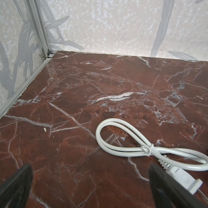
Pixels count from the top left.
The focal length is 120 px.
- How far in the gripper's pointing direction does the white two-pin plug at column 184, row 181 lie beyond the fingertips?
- Around 2.3 centimetres to go.
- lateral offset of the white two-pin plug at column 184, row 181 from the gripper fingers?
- 11.4 centimetres right.
